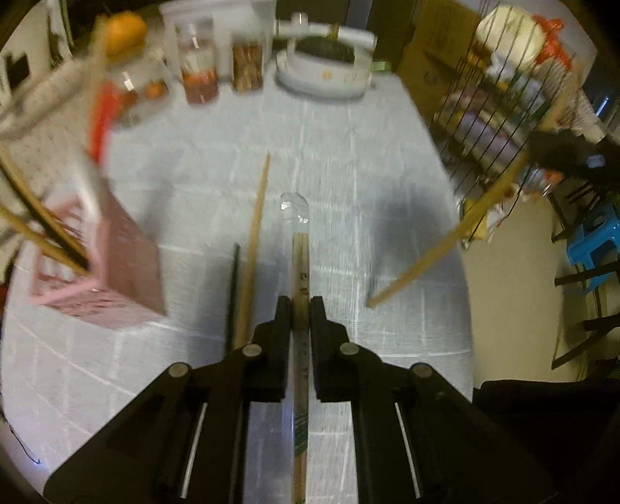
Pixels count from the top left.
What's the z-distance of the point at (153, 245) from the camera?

approximately 206 mm

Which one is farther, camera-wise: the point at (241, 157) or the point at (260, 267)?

the point at (241, 157)

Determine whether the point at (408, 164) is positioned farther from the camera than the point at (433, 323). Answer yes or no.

yes

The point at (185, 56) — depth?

approximately 243 mm

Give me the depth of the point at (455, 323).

approximately 222 mm

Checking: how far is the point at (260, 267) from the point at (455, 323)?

approximately 228 mm

